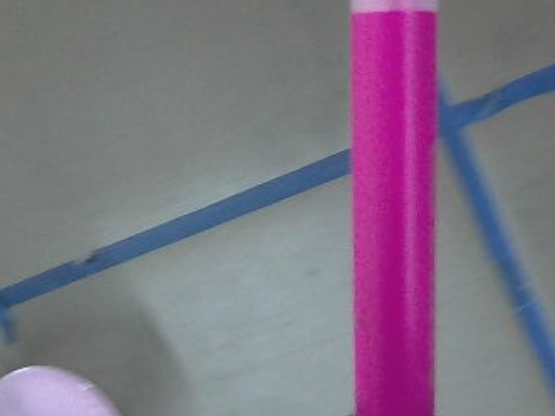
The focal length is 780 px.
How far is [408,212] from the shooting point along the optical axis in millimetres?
134

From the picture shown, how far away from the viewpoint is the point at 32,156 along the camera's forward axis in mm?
368

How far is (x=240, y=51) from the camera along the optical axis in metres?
0.33

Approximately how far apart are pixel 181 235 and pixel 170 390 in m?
0.08

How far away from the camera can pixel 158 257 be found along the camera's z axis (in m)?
0.36

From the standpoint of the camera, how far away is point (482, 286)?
1.053ft

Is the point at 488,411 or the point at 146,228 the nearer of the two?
the point at 488,411

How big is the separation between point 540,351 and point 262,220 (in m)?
0.13

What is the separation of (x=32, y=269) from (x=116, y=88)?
0.10m

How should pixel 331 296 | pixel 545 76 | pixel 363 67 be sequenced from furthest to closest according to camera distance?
pixel 331 296 > pixel 545 76 > pixel 363 67

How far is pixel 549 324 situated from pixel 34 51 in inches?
9.93

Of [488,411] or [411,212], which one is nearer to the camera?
[411,212]

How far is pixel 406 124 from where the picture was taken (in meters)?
0.13

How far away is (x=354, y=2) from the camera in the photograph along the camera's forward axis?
0.13 metres

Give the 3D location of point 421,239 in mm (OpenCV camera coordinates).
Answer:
(25, 5, 136)

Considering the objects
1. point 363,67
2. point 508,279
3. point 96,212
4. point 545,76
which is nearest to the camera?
point 363,67

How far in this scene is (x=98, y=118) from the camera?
353 mm

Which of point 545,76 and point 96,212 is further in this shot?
point 96,212

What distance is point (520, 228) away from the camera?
0.31 meters

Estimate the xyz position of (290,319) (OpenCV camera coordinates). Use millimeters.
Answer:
(6, 50, 351)

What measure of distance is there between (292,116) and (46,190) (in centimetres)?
12.5

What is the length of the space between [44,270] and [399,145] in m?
0.29

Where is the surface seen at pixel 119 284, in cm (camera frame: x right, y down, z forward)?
(-7.3, 3.6, 37.3)
